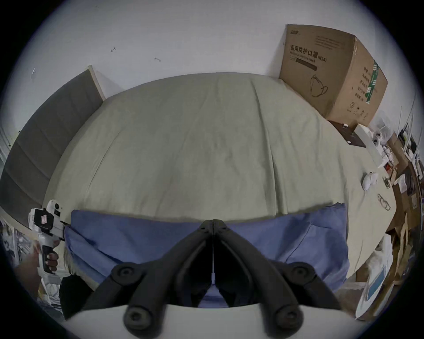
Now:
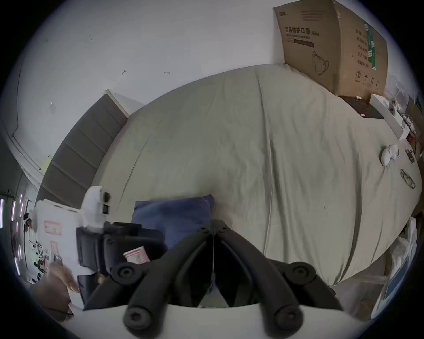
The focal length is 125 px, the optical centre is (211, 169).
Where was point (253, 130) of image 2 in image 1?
[251, 140]
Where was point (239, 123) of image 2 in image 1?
[235, 130]
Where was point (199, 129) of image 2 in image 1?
[188, 127]
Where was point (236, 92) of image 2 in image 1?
[231, 95]
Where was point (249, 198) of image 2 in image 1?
[251, 218]
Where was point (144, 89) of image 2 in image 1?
[128, 73]
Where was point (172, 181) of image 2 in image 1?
[151, 187]
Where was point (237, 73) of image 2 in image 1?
[231, 77]
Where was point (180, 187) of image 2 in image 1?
[162, 197]
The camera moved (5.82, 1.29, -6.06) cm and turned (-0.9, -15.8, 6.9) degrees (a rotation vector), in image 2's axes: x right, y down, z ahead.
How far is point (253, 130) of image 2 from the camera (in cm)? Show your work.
In image 1: (251, 140)
Lens distortion: small
With the camera's turn undone = (251, 140) rotated by (0.9, 15.8, -6.9) degrees = (289, 126)
Parallax in x = 289 - 253 = 36 px
Pixels from centre = 289 - 211 = 78 px
Depth = (focal length * move right - pixels from centre * move ahead) / parallax = (125 * 5.82 - 78 * (-6.06)) / 36 = (727.5 - (-472.68)) / 36 = 1200.18 / 36 = 33.3 cm
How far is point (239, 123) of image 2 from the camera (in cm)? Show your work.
In image 1: (235, 130)
Lens distortion: small
With the camera's turn undone = (235, 130) rotated by (0.9, 15.8, -6.9) degrees = (268, 119)
Parallax in x = 268 - 239 = 29 px
Pixels from centre = 268 - 211 = 57 px
Depth = (focal length * move right - pixels from centre * move ahead) / parallax = (125 * 5.82 - 57 * (-6.06)) / 29 = (727.5 - (-345.42)) / 29 = 1072.92 / 29 = 37.0 cm
